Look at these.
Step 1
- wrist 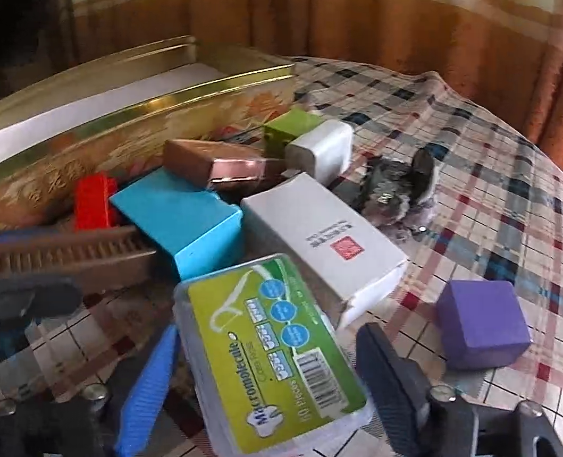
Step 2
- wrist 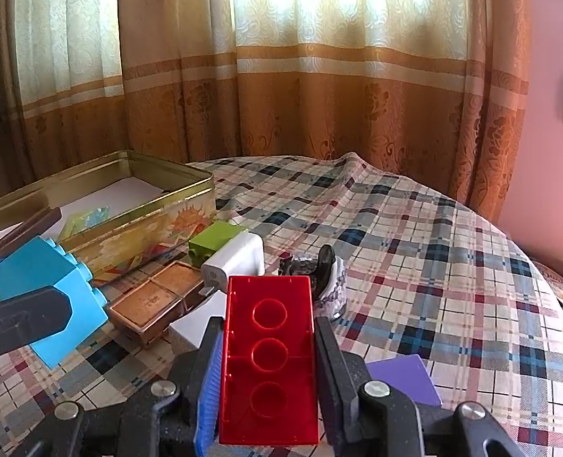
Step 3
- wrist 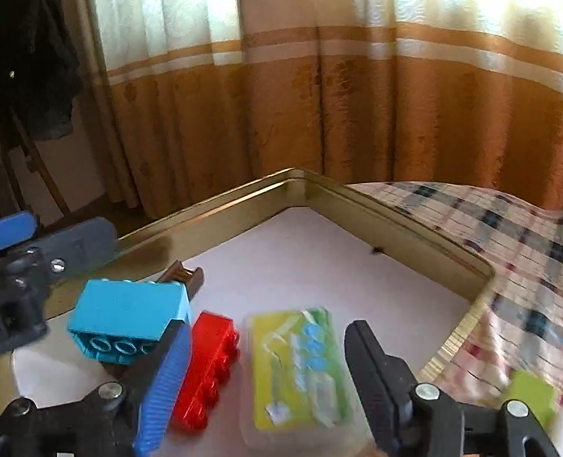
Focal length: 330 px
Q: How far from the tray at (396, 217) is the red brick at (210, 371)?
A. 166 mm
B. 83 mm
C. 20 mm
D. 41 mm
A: A. 166 mm
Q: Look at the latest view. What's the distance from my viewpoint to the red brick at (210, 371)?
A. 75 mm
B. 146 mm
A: B. 146 mm
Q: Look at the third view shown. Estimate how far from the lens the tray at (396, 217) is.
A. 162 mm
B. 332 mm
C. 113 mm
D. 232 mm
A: D. 232 mm
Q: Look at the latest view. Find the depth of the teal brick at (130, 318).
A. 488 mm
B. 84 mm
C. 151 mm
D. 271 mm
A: C. 151 mm
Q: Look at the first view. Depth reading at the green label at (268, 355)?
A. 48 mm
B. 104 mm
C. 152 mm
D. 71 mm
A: B. 104 mm
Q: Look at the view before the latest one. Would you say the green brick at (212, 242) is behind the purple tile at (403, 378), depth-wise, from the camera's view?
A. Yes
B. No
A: A. Yes
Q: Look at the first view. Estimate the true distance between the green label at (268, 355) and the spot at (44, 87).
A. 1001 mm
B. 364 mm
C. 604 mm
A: B. 364 mm
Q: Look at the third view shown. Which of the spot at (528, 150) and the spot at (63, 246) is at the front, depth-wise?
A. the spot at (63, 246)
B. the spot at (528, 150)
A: A. the spot at (63, 246)
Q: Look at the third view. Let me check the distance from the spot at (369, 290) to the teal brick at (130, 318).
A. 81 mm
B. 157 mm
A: B. 157 mm
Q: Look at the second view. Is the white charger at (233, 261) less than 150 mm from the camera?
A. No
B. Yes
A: A. No
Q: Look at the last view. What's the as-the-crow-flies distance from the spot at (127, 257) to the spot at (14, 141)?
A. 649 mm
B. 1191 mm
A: B. 1191 mm
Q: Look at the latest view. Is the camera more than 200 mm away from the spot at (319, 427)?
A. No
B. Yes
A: A. No
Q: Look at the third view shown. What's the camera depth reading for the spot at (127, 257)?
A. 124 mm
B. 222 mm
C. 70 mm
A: B. 222 mm
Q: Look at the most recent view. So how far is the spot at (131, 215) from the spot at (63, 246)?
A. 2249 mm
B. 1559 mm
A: B. 1559 mm
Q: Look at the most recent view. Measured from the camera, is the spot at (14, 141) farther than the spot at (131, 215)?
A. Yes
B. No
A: B. No
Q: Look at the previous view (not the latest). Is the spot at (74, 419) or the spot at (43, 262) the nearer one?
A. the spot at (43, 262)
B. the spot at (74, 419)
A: B. the spot at (74, 419)
